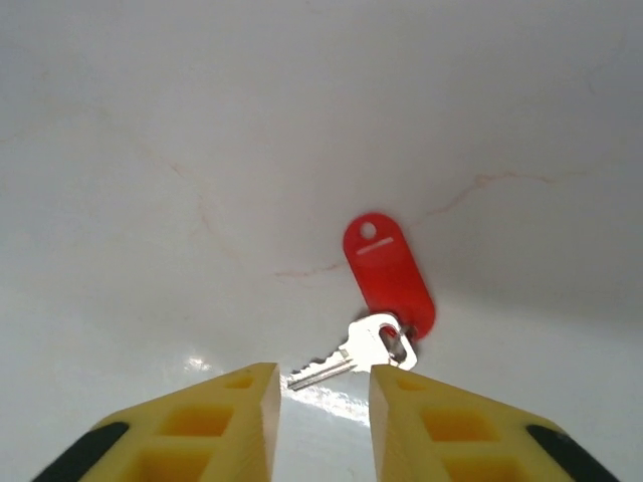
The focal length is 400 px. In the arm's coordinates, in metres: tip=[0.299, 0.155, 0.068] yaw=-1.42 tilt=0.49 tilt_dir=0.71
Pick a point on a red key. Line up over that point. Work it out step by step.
Red key: pixel (391, 276)
Going straight down, the gripper lands at: (363, 325)
Error right in the picture ≈ 0.010 m
Error up in the picture ≈ 0.018 m
Picture right, in the arm's axes = (cos(yaw), sin(yaw)) = (cos(-1.42), sin(-1.42)) = (0.150, -0.989)
Picture up, in the arm's axes = (-sin(yaw), cos(yaw)) = (0.989, 0.150)
Move = error right * picture right + error up * picture up = 0.010 * (0.150, -0.989) + 0.018 * (0.989, 0.150) = (0.019, -0.007) m
New position = tip + move = (0.299, 0.155) + (0.019, -0.007) = (0.318, 0.148) m
Distance to move = sqrt(0.019^2 + (-0.007)^2) = 0.02025 m
Already lined up (within 0.02 m)? 0.02025 >= 0.02, so no
